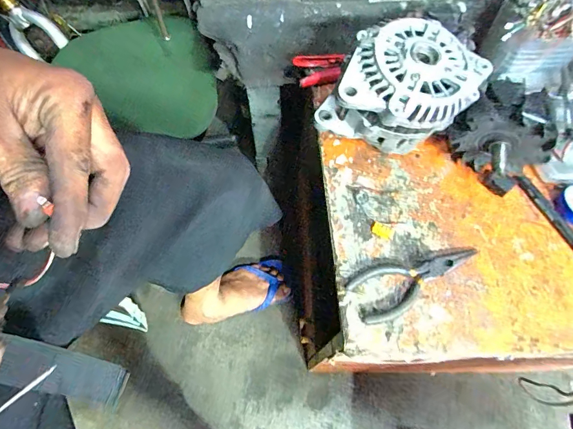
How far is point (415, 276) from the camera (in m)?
0.39
